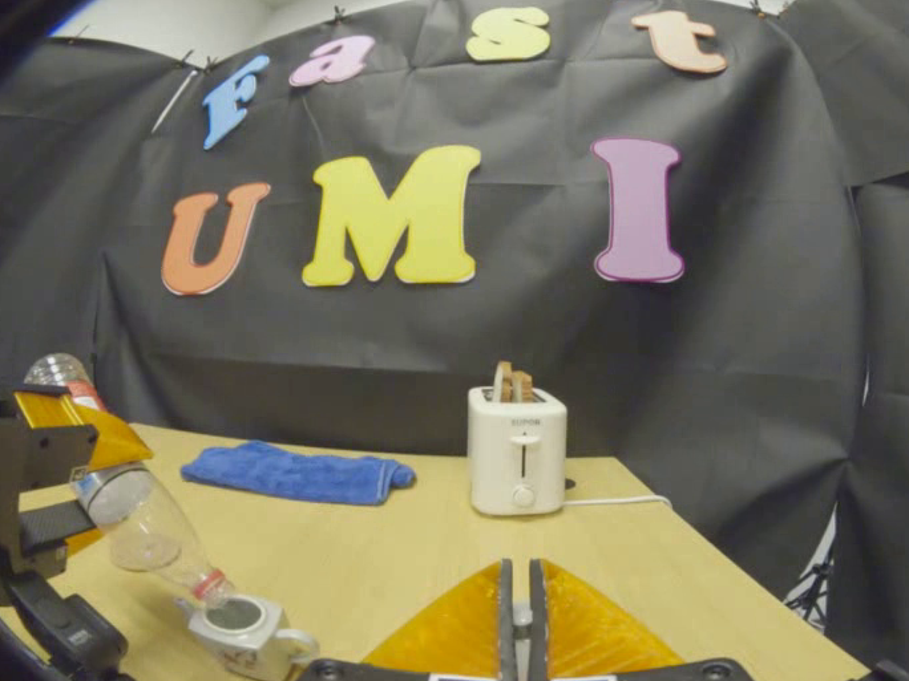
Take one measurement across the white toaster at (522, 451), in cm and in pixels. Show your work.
Physical size ≈ 12.1 cm
Edge pixels: (468, 451), (564, 451)
Size in pixels = 564 − 468 = 96 px
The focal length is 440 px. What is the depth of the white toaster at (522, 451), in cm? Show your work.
Depth = focal length × physical size / size in pixels = 440 × 12.1 / 96 = 55.5 cm
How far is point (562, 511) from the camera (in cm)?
57.1
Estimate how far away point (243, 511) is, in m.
0.479
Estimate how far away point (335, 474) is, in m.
0.608
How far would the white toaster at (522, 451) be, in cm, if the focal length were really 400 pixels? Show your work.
Depth = focal length × physical size / size in pixels = 400 × 12.1 / 96 = 50.4 cm
